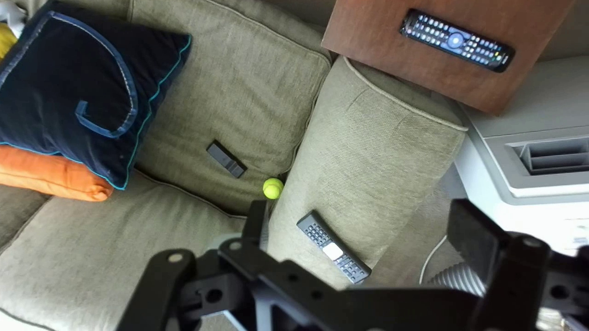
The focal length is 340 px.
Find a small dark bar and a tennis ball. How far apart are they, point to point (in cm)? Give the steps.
Small dark bar: pixel (226, 158), depth: about 95.4 cm
Tennis ball: pixel (272, 188), depth: about 96.6 cm
Gap in the image plane: about 15.6 cm
Depth gap = 96.6 - 95.4 = 1.2 cm
Straight-line distance = sqrt(gap in the image plane^2 + depth gap^2) = sqrt(15.6^2 + 1.2^2) = 15.6 cm
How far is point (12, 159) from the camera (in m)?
0.775
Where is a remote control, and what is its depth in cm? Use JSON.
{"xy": [333, 248], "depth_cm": 71.4}
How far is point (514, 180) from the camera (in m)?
0.511
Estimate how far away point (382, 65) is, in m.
0.697
